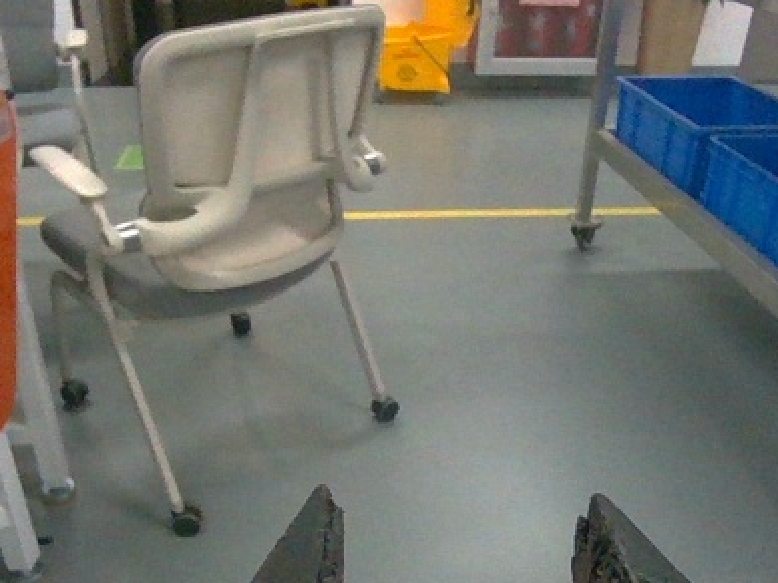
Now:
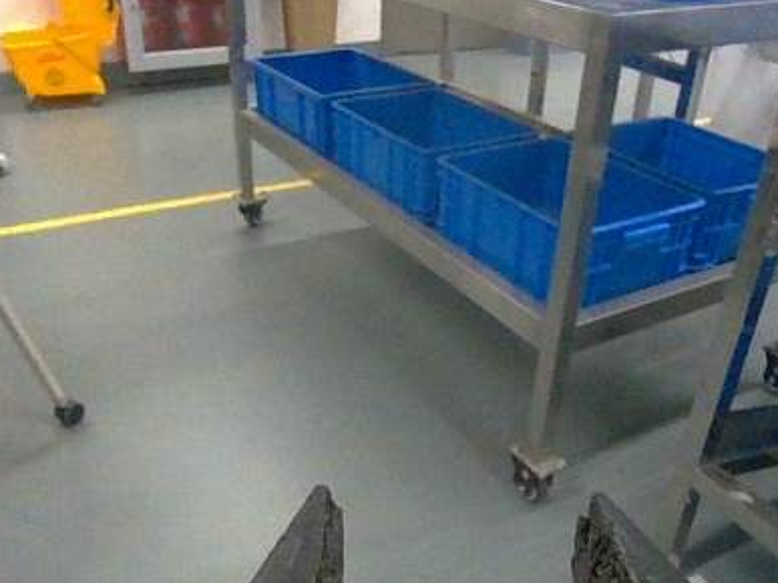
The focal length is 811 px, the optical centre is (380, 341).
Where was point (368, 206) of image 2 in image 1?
[730, 252]
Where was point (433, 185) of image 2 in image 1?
out of view
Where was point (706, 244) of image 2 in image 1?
out of view
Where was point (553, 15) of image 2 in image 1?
out of view
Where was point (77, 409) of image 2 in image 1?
[393, 406]
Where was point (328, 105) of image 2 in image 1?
[705, 139]
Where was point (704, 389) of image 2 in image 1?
out of view
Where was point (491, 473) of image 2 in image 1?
out of view
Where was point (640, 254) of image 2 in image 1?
out of view
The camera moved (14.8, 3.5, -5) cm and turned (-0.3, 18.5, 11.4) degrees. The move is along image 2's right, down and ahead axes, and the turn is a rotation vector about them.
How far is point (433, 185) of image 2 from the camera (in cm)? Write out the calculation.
Match in image 1: out of view, so can't triangulate
Depth by eye ≈ 170.0 cm
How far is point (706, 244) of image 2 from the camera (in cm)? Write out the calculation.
Match in image 1: out of view, so can't triangulate
Depth by eye ≈ 155.7 cm
